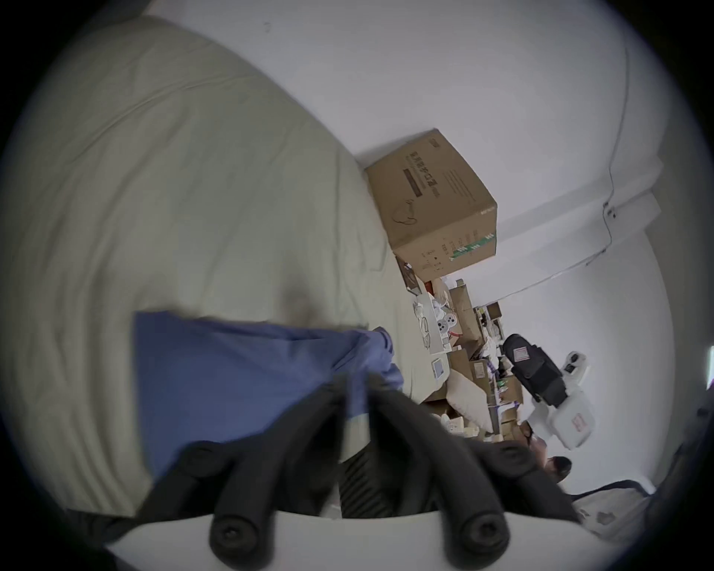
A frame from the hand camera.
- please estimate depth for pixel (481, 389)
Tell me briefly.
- Judging by eye, pixel (481, 389) is 1.223 m from the camera.
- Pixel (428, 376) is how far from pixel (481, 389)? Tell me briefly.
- As the crow flies, pixel (481, 389) to pixel (428, 376) is 0.886 m.
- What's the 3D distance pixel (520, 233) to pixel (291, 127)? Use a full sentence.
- A straight line from pixel (520, 233) to pixel (291, 127) would be 2.458 m long.
